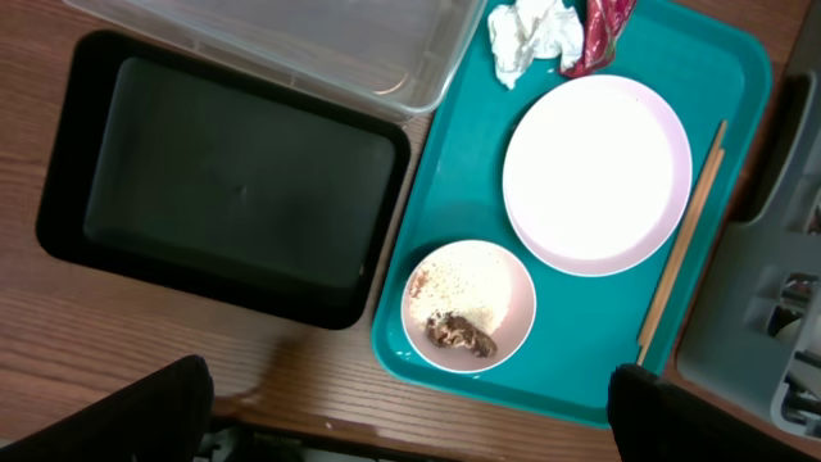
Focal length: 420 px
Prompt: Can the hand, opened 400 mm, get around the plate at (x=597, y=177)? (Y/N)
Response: Y

